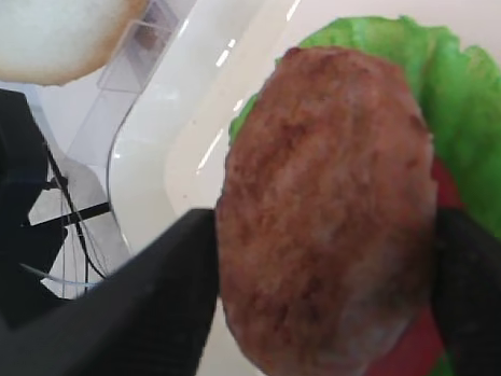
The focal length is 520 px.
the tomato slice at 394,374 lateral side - Right
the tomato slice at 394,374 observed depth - 13.1 cm
